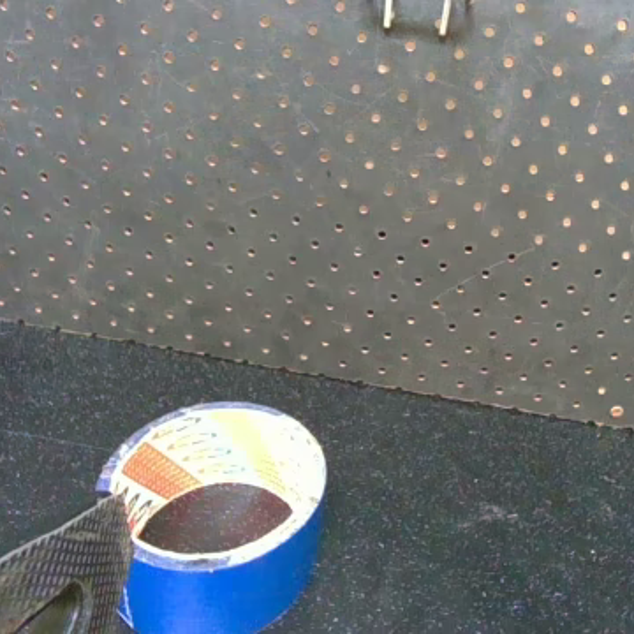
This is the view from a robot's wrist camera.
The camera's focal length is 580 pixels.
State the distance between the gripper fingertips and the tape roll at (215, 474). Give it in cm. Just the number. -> 21.0
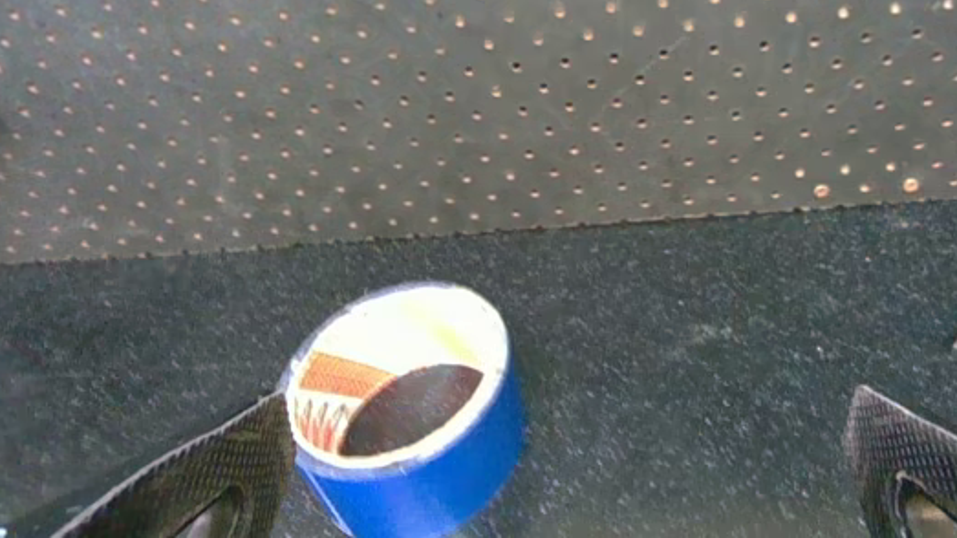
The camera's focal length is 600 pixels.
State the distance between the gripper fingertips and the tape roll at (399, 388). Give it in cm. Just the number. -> 20.7
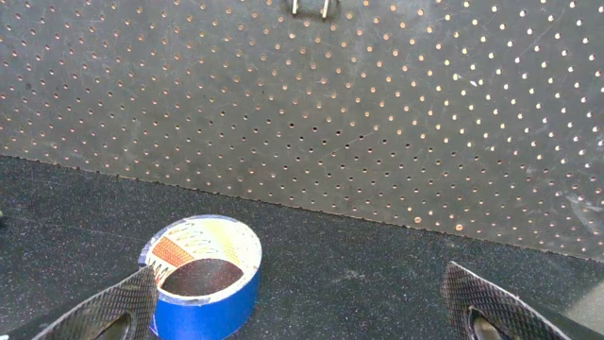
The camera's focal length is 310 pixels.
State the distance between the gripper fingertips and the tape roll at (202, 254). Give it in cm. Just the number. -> 21.0
